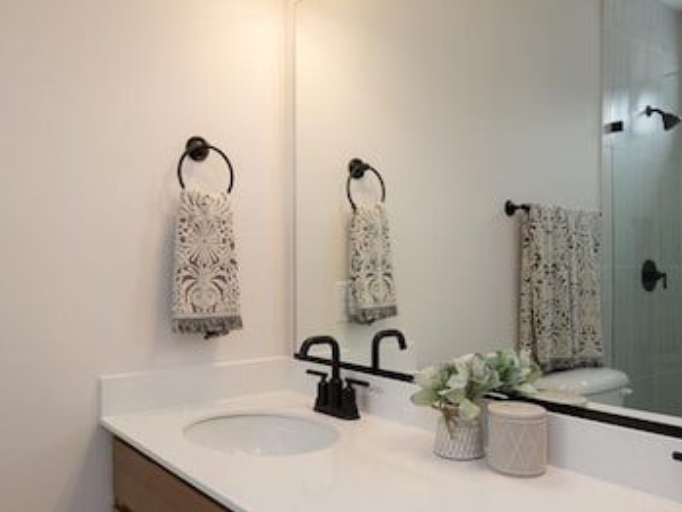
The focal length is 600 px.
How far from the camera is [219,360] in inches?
64.7

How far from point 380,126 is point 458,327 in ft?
1.94

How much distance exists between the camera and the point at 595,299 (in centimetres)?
116

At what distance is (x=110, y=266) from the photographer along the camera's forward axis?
4.76 ft

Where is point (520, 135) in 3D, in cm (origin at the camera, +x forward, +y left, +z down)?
(132, -38, -26)

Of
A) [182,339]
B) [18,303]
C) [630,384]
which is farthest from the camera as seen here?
[182,339]

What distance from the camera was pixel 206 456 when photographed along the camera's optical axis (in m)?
1.16

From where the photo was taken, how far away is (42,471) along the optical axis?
1.34 metres

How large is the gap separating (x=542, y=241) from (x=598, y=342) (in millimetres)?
237

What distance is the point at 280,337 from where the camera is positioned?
1.78 meters

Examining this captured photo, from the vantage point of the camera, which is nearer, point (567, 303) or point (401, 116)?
point (567, 303)

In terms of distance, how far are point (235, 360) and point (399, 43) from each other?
97cm

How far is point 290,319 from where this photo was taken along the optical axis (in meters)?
1.79

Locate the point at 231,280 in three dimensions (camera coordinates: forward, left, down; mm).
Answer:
(1580, 292, 67)

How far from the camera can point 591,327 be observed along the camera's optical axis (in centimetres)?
115

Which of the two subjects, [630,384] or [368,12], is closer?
[630,384]

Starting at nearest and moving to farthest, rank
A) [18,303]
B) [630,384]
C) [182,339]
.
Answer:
[630,384], [18,303], [182,339]

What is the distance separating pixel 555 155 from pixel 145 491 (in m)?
1.11

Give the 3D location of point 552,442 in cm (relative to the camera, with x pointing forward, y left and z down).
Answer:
(112, -39, 35)

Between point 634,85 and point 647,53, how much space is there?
0.18 feet

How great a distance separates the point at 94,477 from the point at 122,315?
0.40m

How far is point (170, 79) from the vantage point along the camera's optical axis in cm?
157

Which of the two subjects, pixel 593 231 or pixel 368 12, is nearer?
pixel 593 231
